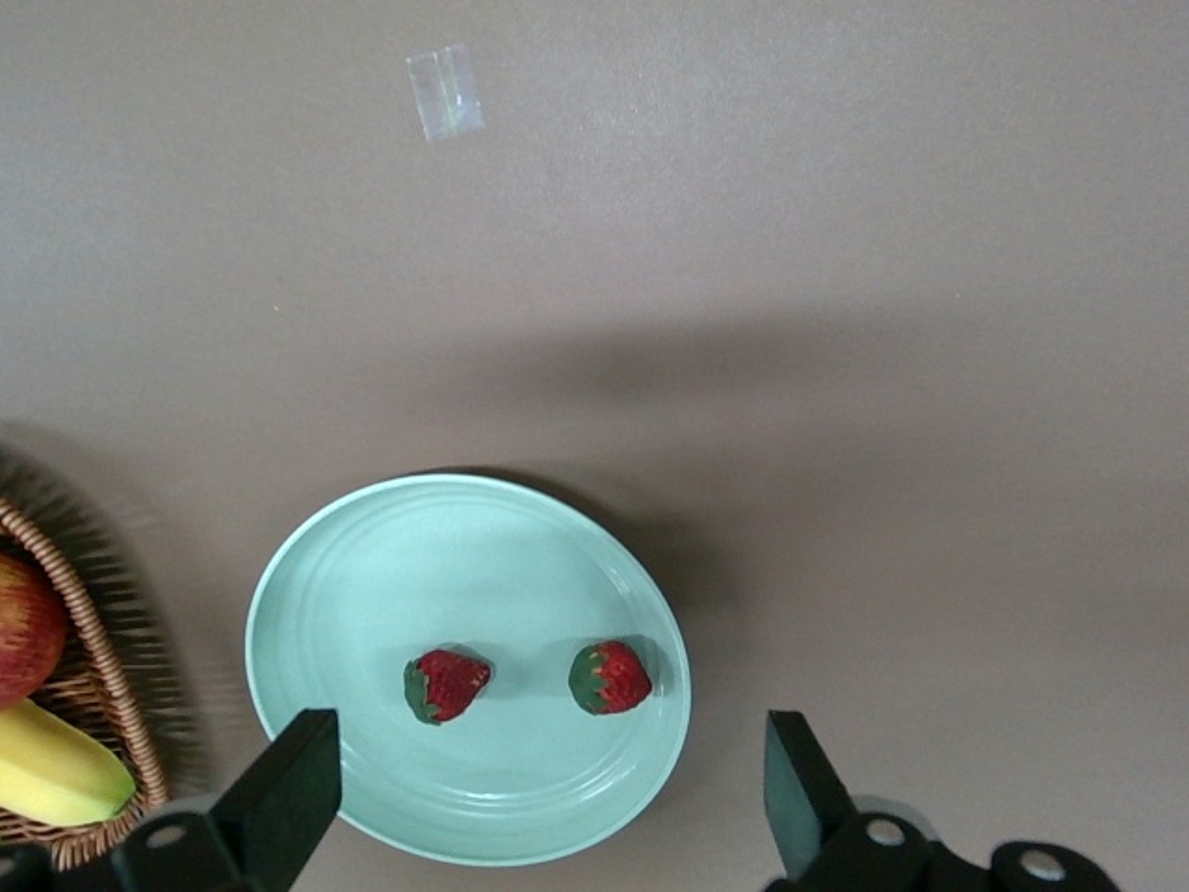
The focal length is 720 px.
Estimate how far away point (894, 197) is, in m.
0.262
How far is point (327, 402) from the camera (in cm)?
30.6
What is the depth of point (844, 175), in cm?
26.1
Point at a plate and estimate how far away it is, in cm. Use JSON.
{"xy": [335, 578], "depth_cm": 32.5}
